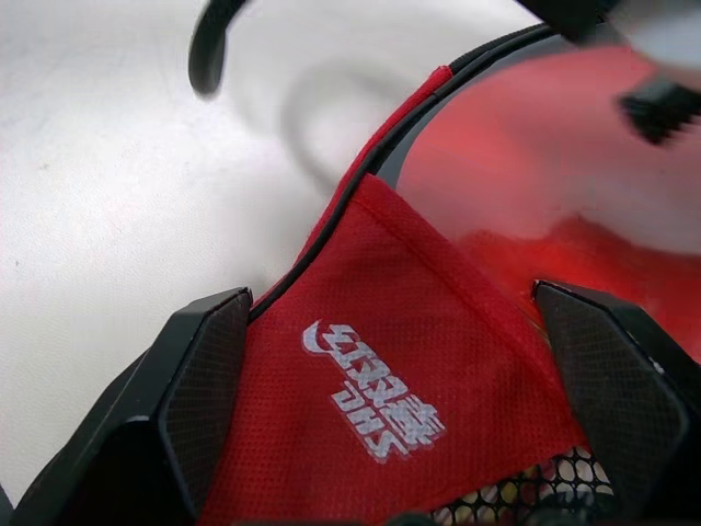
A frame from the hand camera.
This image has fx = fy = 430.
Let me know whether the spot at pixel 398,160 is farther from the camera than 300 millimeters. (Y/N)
N
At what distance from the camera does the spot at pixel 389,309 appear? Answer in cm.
Looks like 10.0 centimeters.
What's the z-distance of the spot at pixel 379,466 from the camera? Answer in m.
Somewhere near 0.082 meters.
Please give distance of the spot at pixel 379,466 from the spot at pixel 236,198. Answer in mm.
Roughly 95 millimeters.
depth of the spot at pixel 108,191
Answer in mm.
I'd say 143 millimeters.
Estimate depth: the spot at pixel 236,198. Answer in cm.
About 14.3 centimeters from the camera.
